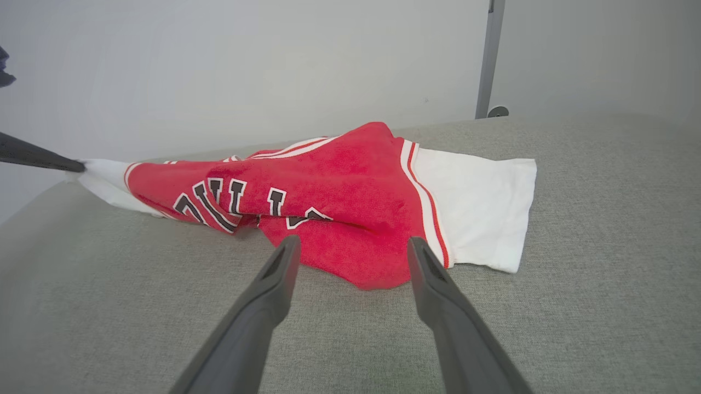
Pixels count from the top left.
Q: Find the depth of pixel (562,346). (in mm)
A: 159 millimetres
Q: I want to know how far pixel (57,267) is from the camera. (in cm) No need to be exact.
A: 29 centimetres
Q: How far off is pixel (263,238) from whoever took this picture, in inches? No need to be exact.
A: 10 inches
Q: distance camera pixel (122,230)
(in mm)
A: 317 millimetres
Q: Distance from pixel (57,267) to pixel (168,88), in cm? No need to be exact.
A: 45 centimetres
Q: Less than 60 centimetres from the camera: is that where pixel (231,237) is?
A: yep
